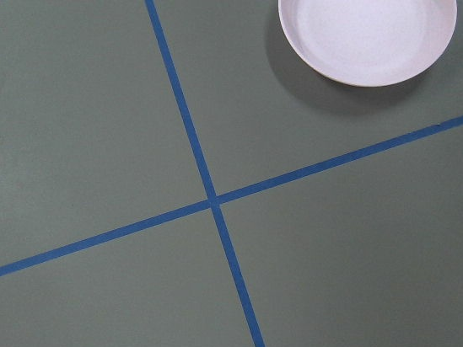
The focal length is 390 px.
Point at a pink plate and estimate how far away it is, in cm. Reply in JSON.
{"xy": [358, 42], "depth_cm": 45.9}
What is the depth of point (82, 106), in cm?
46.2
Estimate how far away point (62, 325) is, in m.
0.425
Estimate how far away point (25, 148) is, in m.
0.457
